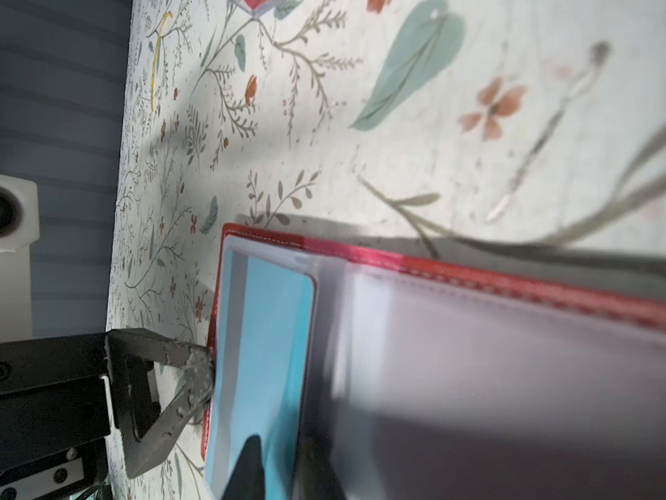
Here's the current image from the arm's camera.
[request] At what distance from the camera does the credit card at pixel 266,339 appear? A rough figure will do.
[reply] 107 millimeters.
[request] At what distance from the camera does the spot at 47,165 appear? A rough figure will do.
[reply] 488 millimeters.
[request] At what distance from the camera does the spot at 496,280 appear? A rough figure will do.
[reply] 67 millimeters.
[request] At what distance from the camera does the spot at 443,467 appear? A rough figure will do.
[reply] 68 millimeters.
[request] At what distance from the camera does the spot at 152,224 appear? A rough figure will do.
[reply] 300 millimeters.
